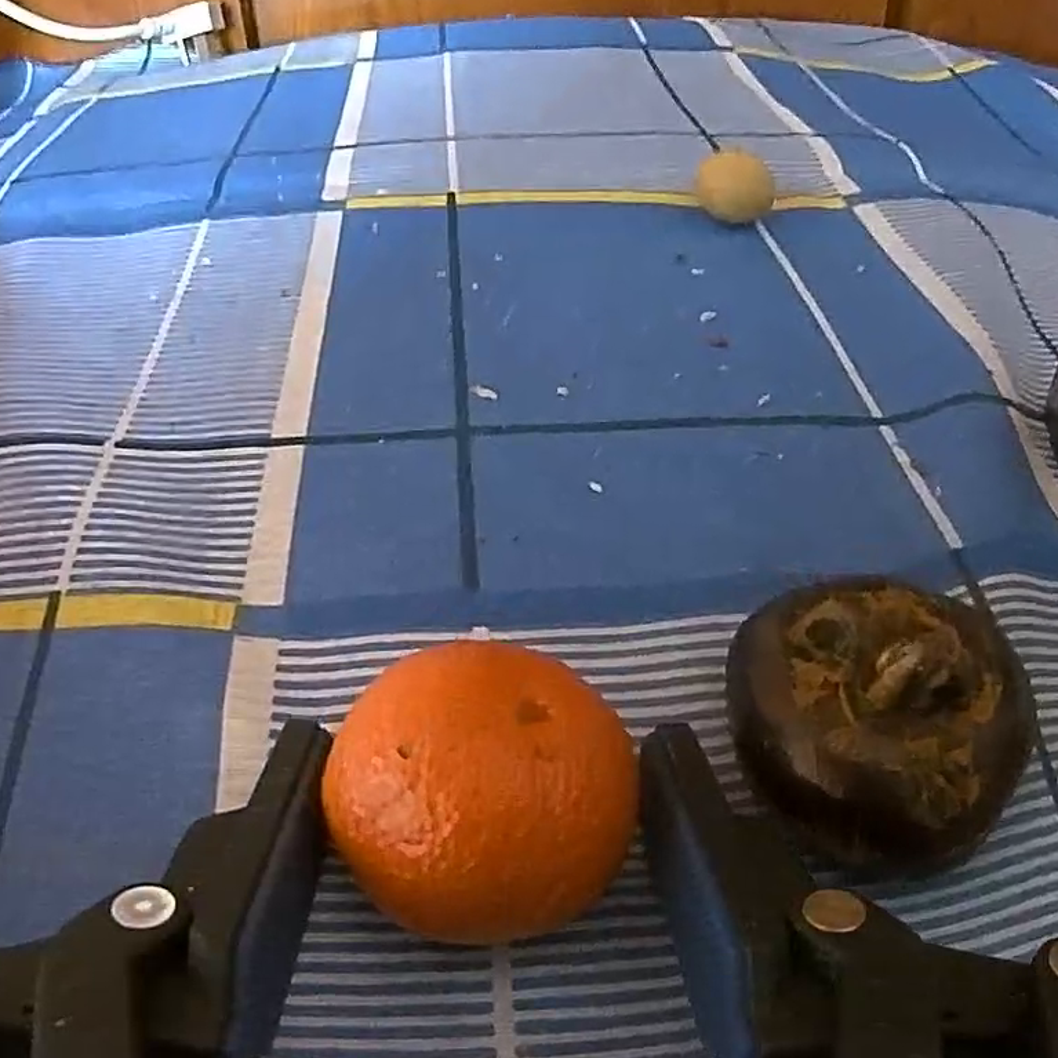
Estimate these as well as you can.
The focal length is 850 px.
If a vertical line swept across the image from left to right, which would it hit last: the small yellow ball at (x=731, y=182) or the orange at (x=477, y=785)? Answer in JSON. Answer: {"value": "the small yellow ball"}
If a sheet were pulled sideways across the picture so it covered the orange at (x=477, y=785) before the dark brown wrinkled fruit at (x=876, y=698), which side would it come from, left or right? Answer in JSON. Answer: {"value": "left"}
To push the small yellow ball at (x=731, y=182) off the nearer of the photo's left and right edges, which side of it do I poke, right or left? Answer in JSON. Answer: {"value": "left"}
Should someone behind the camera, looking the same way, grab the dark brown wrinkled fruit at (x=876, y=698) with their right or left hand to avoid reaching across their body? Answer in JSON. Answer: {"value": "right"}
